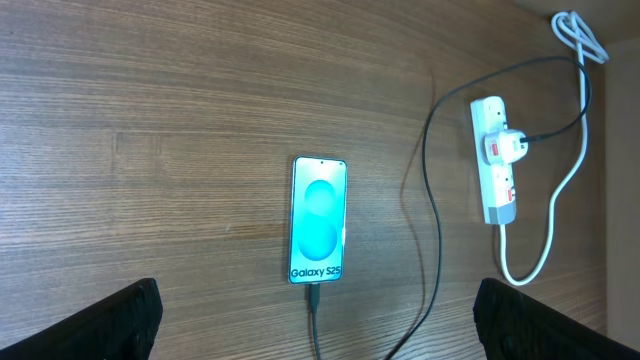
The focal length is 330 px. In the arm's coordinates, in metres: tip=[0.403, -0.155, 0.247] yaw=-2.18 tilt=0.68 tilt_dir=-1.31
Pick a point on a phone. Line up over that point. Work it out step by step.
Phone: pixel (318, 183)
Spot straight below the gripper: (199, 223)
Offset right in the image ≈ 0.131 m
Offset up in the image ≈ 0.044 m
Image right, in the arm's axes = (cos(yaw), sin(yaw)) = (cos(-2.18), sin(-2.18)) = (-0.572, -0.820)
Image up, in the arm's axes = (-sin(yaw), cos(yaw)) = (0.820, -0.572)
Move = offset right * image right + offset up * image up = 0.131 * (-0.572, -0.820) + 0.044 * (0.820, -0.572) = (-0.039, -0.133) m
Goal = tip + move = (0.403, -0.155) + (-0.039, -0.133) = (0.364, -0.288) m
Distance to move = sqrt((-0.039)^2 + (-0.133)^2) = 0.139 m
Already lined up (within 0.02 m)? 0.139 >= 0.02, so no
